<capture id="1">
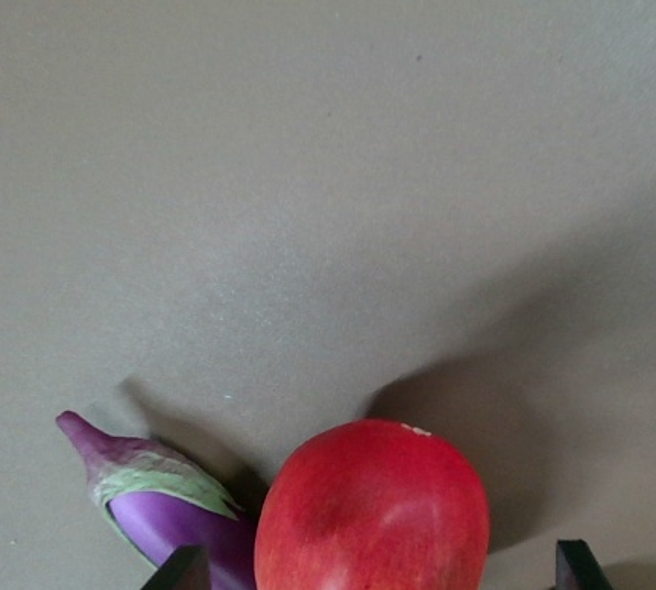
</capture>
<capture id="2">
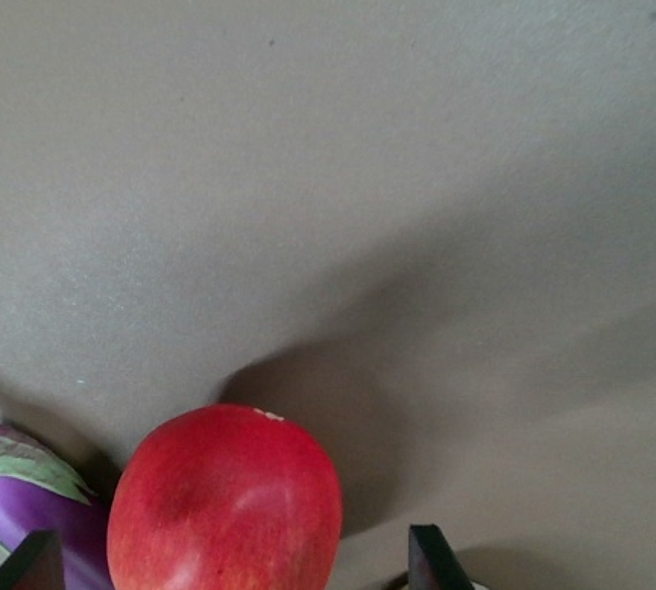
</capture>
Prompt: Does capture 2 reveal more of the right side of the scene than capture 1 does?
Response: yes

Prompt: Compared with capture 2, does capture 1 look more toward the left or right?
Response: left

